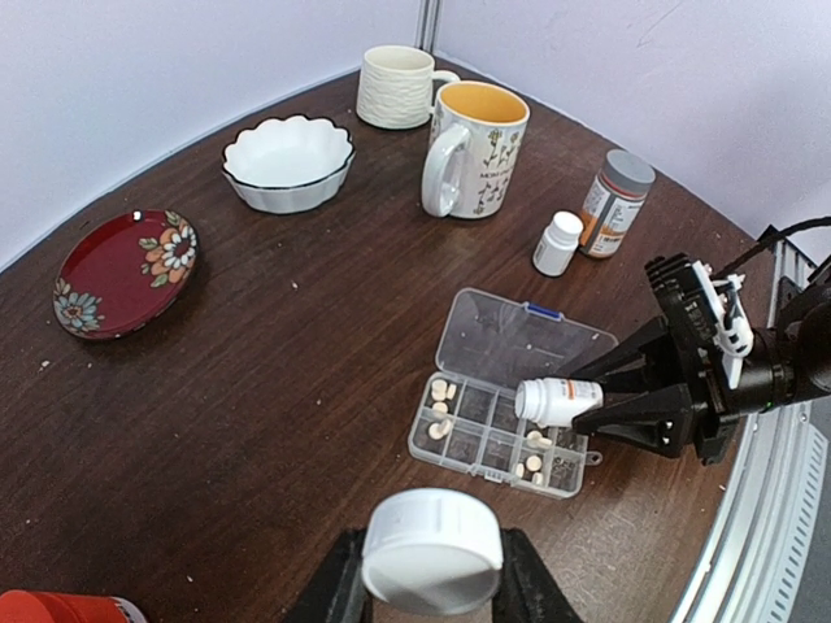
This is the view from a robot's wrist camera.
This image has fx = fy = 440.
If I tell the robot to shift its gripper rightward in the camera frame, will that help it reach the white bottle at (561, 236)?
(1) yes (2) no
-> 1
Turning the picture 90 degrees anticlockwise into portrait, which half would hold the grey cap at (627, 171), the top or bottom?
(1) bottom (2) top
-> 2
